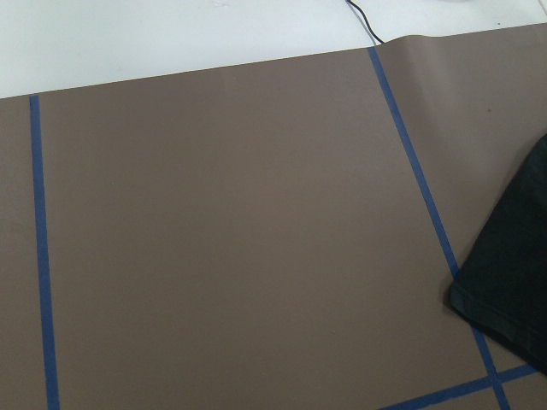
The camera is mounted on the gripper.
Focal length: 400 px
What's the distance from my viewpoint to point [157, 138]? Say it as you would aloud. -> forty-three centimetres
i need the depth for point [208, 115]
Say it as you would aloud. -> forty-five centimetres
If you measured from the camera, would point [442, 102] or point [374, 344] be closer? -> point [374, 344]
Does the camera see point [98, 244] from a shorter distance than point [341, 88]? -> yes
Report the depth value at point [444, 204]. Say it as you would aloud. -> forty-four centimetres
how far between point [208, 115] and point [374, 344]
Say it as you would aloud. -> thirty centimetres
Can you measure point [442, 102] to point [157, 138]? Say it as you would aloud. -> thirty-four centimetres
